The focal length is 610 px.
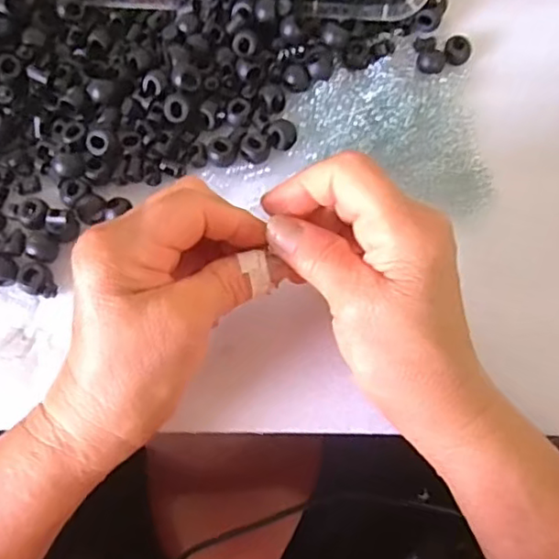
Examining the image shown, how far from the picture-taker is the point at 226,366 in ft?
1.084

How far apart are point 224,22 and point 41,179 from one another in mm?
145

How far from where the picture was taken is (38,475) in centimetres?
25.1

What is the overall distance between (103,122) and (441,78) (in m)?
0.208

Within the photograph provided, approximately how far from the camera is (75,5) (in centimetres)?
40.2

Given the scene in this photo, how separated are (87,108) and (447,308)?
0.814ft

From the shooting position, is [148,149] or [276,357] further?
[148,149]

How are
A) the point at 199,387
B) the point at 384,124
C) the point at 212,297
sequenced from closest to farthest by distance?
the point at 212,297 → the point at 199,387 → the point at 384,124

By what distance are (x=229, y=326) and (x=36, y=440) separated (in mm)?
116

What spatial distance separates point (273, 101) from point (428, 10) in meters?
0.117

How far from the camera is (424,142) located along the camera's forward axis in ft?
1.187

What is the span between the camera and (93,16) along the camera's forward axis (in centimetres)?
40.4

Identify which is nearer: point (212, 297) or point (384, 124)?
point (212, 297)

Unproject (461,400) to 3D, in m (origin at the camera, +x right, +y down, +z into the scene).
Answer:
(0.075, 0.050, 0.247)

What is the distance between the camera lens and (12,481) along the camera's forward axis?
0.824 ft

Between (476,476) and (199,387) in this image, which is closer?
(476,476)

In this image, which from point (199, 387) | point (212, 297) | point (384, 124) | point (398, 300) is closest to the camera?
point (398, 300)

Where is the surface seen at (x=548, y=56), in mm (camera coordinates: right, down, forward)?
(173, -143, 393)

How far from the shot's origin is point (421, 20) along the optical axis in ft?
1.307

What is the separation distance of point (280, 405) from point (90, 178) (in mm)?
171

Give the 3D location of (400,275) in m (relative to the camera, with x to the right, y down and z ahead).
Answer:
(0.048, -0.002, 0.237)

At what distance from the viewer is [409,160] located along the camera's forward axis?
360 millimetres

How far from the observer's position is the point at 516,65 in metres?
0.395
